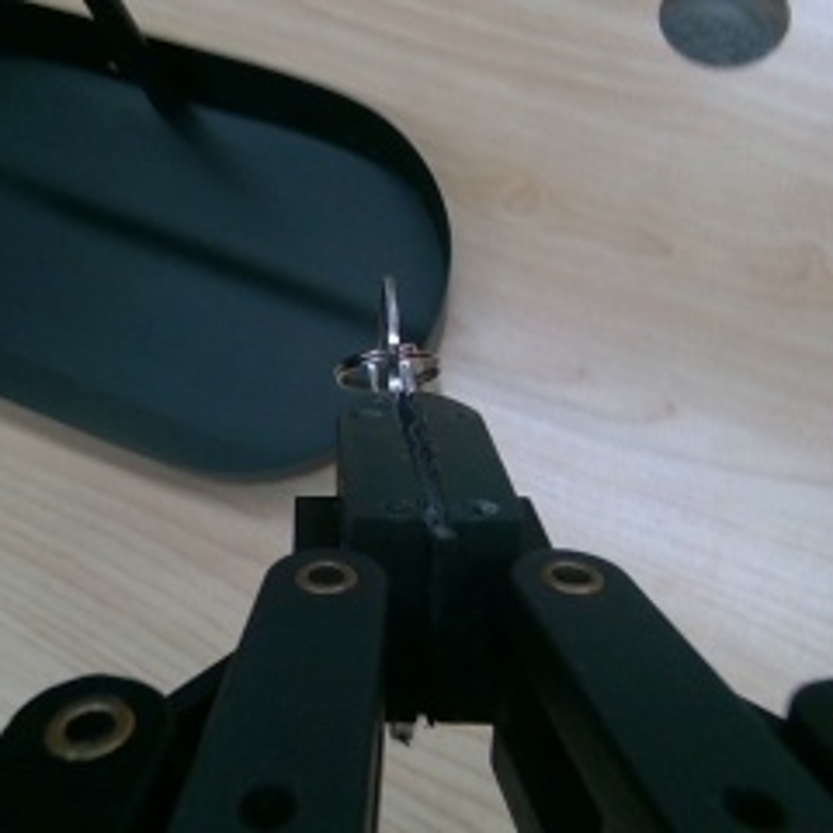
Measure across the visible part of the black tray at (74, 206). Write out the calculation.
Actual span ≈ 15.9 cm
Edges: (25, 405), (172, 45)
Apparent span = √((172 - 25)² + (405 - 45)²) = 389 px
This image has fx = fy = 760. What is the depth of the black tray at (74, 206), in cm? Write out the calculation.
Distance from the camera = focal length × actual span / apparent span = 760 × 15.9 / 389 = 31.1 cm
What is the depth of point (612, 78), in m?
0.302
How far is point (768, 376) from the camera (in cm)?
26.7
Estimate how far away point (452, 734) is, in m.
0.253
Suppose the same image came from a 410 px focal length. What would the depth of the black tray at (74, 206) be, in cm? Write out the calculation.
Distance from the camera = focal length × actual span / apparent span = 410 × 15.9 / 389 = 16.8 cm
